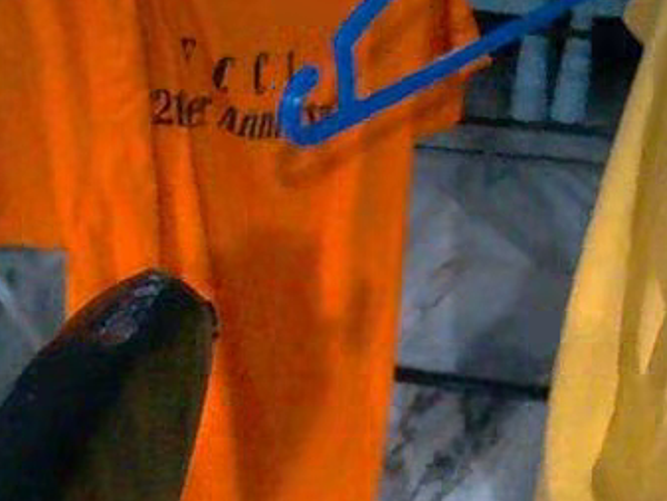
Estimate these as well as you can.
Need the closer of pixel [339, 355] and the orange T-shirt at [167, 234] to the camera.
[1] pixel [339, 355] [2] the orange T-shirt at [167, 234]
[2] the orange T-shirt at [167, 234]
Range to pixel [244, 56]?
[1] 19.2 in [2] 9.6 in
[1] 19.2 in
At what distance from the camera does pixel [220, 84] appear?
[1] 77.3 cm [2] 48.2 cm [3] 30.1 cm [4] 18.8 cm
[2] 48.2 cm
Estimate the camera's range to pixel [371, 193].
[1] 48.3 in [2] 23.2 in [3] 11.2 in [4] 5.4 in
[2] 23.2 in
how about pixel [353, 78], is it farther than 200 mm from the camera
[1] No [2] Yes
[2] Yes
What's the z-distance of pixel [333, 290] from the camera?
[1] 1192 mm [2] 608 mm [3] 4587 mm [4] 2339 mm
[2] 608 mm
